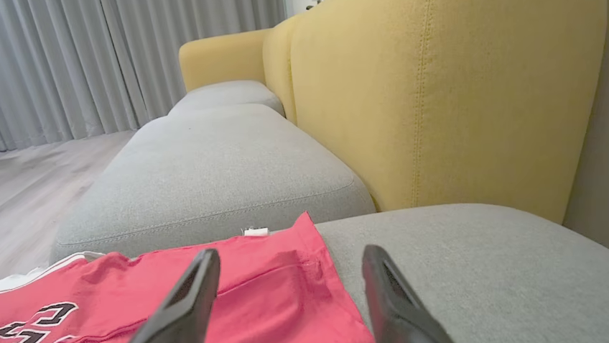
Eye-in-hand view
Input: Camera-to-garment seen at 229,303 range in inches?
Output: 9.1
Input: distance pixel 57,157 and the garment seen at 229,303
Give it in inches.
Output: 119.6
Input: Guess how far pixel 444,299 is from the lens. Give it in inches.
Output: 9.9
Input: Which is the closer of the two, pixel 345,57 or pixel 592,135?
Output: pixel 592,135
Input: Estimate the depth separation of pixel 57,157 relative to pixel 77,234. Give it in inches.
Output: 83.6
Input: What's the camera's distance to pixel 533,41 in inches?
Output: 19.5
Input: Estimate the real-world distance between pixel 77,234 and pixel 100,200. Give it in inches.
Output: 3.5
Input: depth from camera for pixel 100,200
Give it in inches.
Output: 23.5
